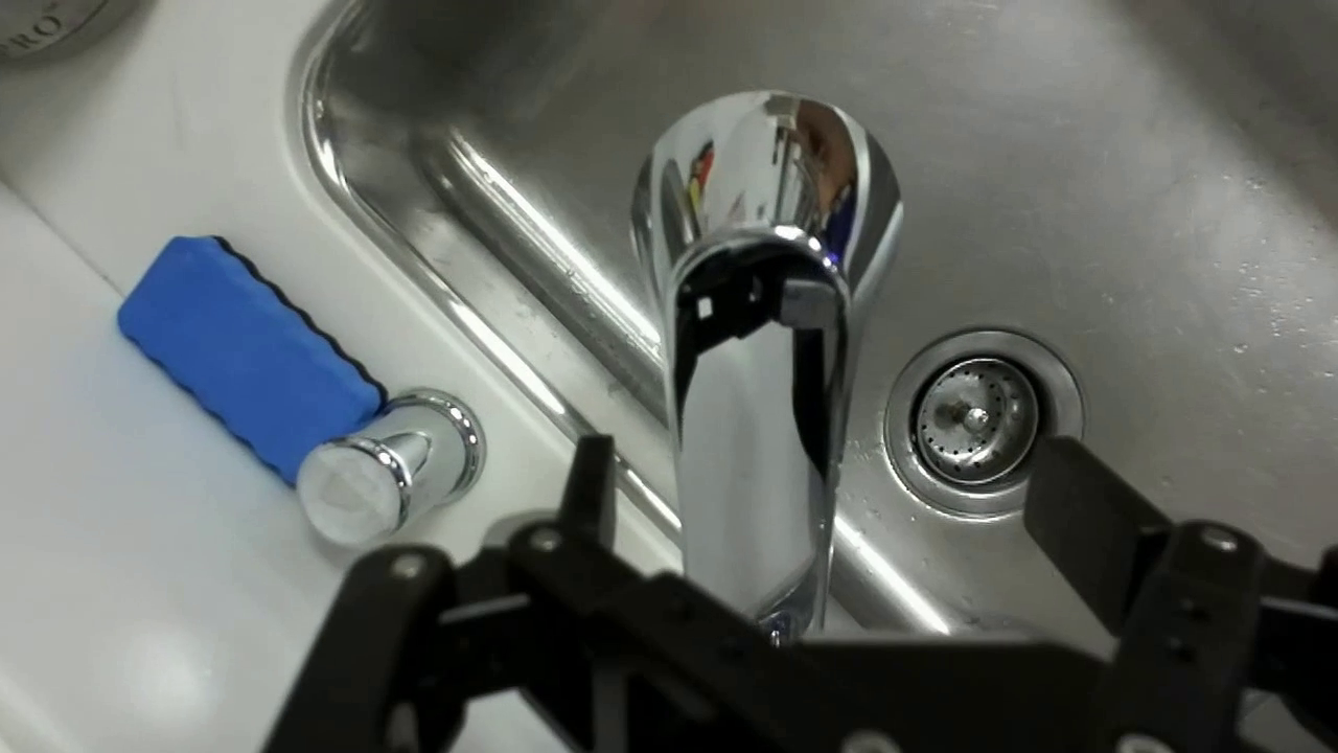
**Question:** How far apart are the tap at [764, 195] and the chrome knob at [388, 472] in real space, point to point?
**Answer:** about 196 mm

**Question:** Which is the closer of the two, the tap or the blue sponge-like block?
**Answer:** the tap

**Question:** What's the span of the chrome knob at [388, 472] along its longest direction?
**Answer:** about 78 mm

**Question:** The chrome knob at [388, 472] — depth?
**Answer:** about 284 mm

